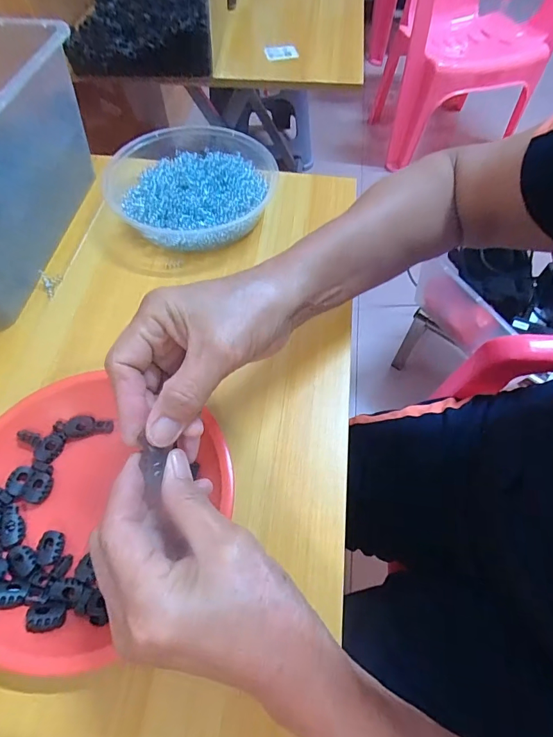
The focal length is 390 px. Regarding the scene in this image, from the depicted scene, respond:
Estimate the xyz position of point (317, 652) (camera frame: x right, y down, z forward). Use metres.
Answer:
(0.019, 0.131, 0.180)

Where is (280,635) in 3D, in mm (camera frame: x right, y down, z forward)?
(2, 120, 175)

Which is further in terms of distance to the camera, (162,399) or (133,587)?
(162,399)

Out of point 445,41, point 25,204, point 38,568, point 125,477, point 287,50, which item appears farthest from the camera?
point 445,41

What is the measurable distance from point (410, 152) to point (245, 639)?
5.001 ft

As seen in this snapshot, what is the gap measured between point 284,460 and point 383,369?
2.329 ft

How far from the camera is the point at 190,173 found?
1.468 feet

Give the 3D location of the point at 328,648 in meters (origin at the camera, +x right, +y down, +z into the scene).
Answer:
(0.025, 0.134, 0.187)

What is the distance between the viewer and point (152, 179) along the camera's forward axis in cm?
43.9

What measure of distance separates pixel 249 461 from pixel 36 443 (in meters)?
0.166

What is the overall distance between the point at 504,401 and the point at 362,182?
118.2cm

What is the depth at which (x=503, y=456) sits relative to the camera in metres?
0.402

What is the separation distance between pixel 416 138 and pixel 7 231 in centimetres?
131.8

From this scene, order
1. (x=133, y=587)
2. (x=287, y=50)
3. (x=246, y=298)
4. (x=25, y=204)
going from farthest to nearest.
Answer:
(x=287, y=50)
(x=25, y=204)
(x=246, y=298)
(x=133, y=587)

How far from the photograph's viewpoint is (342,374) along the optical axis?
1.162 ft

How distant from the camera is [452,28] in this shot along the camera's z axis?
1.309 m

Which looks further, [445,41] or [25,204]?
[445,41]

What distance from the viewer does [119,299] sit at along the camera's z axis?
39.5 cm

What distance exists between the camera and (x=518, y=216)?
0.291 meters

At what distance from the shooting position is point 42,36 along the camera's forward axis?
389 mm

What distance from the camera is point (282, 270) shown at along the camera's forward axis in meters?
0.241

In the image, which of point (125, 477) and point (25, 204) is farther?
point (25, 204)

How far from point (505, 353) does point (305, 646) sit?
1.235ft
